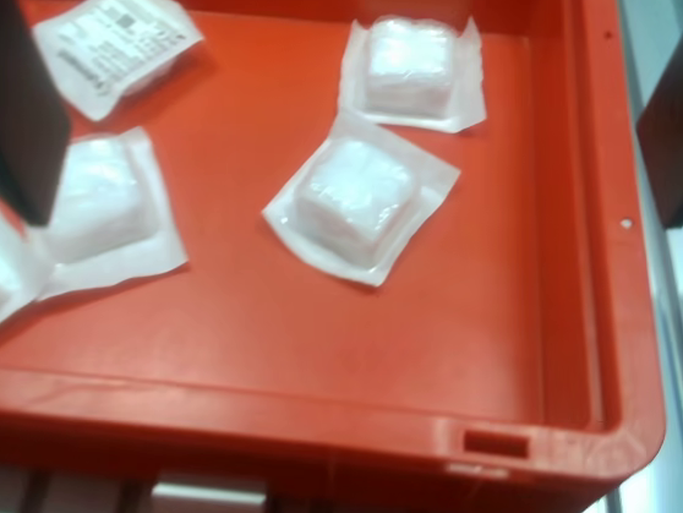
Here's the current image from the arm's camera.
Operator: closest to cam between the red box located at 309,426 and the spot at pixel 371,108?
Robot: The red box located at 309,426.
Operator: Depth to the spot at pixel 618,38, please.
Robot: Maybe 345 millimeters.
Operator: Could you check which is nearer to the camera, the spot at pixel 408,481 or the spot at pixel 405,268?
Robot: The spot at pixel 408,481 is closest.
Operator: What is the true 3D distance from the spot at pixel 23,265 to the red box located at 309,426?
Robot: Just about 175 millimeters.
